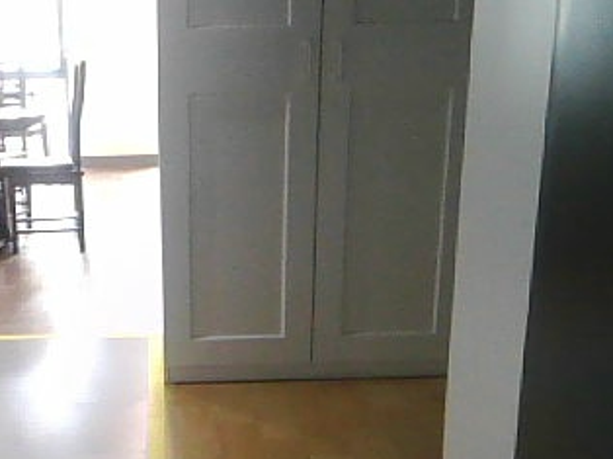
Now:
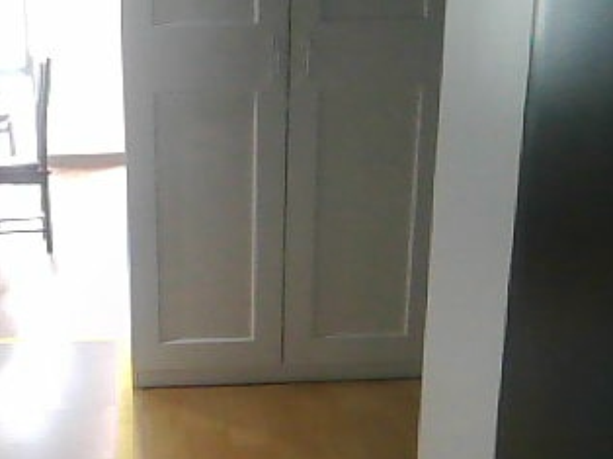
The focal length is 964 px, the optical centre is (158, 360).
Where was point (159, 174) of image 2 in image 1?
[192, 174]
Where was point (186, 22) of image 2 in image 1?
[220, 26]
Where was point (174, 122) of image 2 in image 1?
[208, 123]
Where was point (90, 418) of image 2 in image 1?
[123, 412]
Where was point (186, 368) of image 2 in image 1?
[216, 364]
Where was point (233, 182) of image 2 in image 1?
[264, 182]
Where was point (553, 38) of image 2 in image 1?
[574, 39]
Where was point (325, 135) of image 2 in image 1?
[355, 137]
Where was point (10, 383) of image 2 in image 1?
[45, 378]
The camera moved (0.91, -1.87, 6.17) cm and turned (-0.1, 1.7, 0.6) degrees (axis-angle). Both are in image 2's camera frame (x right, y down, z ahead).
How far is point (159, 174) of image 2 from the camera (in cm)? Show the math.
In image 1: (192, 174)
Lens distortion: small
Corrected for the turn = (192, 174) rotated by (0.1, -1.7, -0.6) degrees = (161, 172)
Shift in x = 161 − 159 = 2 px, too small to triangulate
Depth ≈ 264.7 cm
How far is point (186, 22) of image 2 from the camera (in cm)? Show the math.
In image 1: (220, 26)
Lens distortion: small
Corrected for the turn = (220, 26) rotated by (0.1, -1.7, -0.6) degrees = (188, 24)
Shift in x = 188 − 186 = 2 px, too small to triangulate
Depth ≈ 250.2 cm
